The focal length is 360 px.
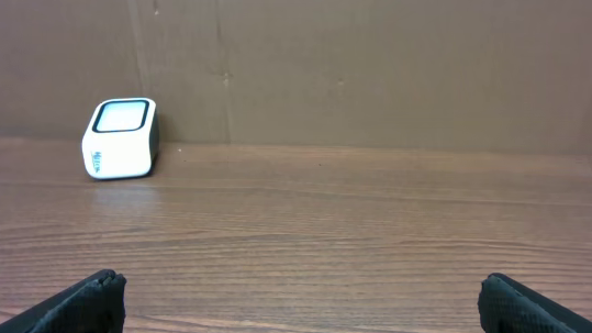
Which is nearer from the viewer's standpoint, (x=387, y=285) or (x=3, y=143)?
(x=387, y=285)

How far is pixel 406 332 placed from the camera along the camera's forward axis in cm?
29.1

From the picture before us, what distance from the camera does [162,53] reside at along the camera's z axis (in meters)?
0.59

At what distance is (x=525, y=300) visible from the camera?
76 millimetres

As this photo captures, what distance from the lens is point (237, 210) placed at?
454 millimetres

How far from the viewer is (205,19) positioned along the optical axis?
22.11 inches

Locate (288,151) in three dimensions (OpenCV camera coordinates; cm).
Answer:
(-1.3, -2.7, 61.7)

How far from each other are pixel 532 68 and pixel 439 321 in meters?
0.45

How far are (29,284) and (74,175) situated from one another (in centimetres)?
23.6

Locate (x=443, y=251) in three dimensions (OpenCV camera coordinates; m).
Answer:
(0.159, 0.091, 0.379)

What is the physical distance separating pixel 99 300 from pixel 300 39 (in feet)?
1.75

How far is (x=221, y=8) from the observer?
55.3 centimetres

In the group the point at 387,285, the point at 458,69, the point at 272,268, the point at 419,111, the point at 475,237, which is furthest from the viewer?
the point at 419,111

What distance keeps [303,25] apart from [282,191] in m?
0.26

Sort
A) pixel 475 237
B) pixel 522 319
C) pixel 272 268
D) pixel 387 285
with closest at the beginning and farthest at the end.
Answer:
pixel 522 319, pixel 387 285, pixel 272 268, pixel 475 237

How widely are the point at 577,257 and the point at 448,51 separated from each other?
13.29 inches

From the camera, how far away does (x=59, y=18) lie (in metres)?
0.59

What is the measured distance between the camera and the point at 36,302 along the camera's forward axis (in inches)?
12.92

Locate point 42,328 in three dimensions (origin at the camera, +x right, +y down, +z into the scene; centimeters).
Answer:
(-4.5, 2.9, 6.6)

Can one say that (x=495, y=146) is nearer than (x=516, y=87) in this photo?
No

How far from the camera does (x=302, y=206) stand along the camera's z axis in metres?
0.46

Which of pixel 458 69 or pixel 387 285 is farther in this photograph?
pixel 458 69

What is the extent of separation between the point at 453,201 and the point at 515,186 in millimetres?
115
